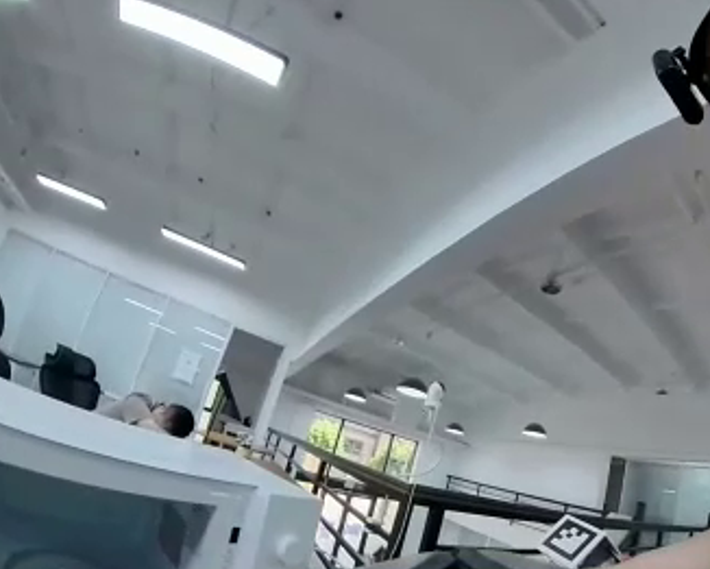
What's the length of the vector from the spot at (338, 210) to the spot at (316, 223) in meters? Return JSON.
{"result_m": 0.52}
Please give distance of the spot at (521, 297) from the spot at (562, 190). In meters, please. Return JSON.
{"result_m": 3.44}
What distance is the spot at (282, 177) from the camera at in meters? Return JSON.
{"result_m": 4.27}
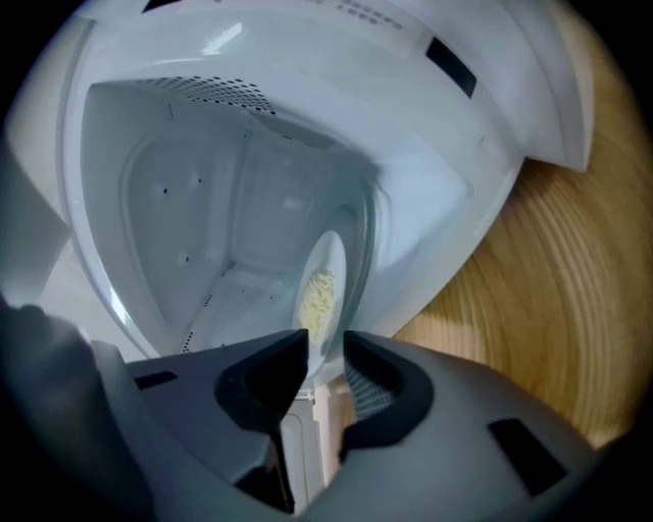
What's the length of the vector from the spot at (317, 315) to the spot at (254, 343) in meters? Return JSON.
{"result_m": 0.06}
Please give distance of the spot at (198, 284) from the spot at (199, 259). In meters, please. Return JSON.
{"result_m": 0.05}
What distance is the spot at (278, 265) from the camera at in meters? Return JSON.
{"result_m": 0.35}
